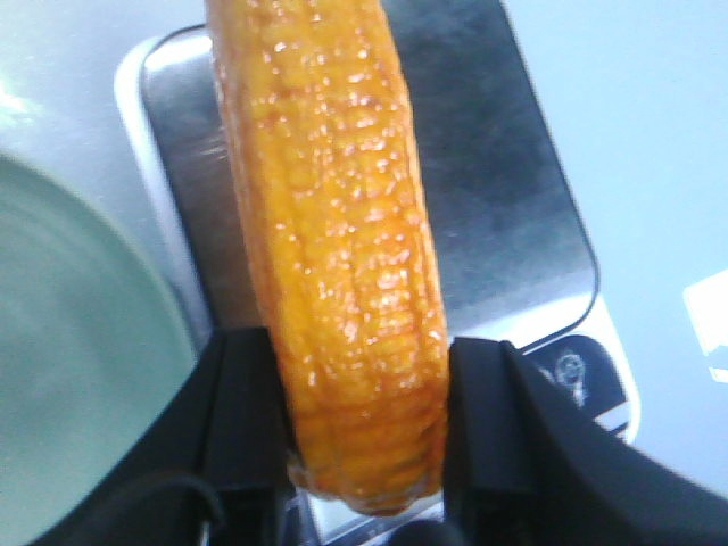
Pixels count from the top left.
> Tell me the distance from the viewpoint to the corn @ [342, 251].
9.4 cm
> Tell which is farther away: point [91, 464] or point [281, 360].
point [91, 464]
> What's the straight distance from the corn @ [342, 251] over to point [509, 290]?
12.0 cm
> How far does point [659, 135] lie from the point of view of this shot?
27.6 cm
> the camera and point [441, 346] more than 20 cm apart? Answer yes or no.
no
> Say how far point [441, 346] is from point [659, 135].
23.2 cm
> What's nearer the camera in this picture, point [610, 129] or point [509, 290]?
point [509, 290]
